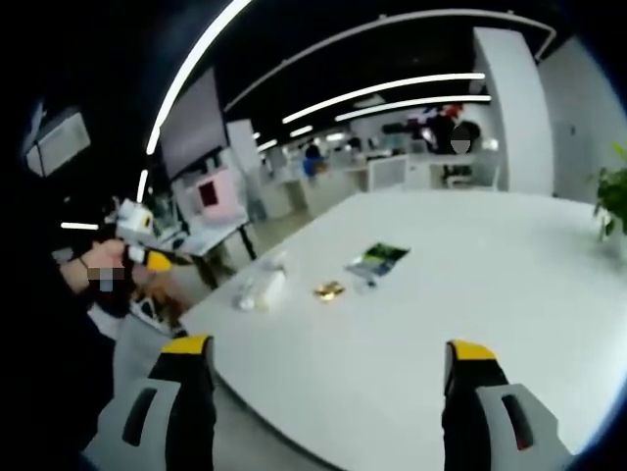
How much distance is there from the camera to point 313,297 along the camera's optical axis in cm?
47.6

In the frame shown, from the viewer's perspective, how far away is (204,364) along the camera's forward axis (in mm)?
71

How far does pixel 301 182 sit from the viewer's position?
3.135 m

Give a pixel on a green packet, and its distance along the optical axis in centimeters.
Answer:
[376,259], 54.9 centimeters

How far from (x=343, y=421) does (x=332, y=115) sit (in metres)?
5.259

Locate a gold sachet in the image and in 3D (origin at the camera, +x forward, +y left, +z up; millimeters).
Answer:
[328,290], at (484, -6, -108)

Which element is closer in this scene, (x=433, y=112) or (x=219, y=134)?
(x=219, y=134)

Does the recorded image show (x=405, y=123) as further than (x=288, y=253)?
Yes

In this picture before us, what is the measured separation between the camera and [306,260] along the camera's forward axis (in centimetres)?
65.4

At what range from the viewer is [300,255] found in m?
0.700

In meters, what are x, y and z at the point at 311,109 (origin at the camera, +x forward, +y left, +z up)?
(4.293, 0.369, 3.313)

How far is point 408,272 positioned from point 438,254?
11.1 cm

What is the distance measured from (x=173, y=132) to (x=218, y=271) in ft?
5.551

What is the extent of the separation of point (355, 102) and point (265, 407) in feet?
16.892

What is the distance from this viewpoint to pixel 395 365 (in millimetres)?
267

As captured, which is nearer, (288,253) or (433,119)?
(288,253)

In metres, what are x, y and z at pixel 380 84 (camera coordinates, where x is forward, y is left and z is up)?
(3.521, -1.217, 3.587)

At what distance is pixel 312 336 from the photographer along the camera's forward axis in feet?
1.213

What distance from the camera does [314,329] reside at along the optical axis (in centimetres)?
38.4
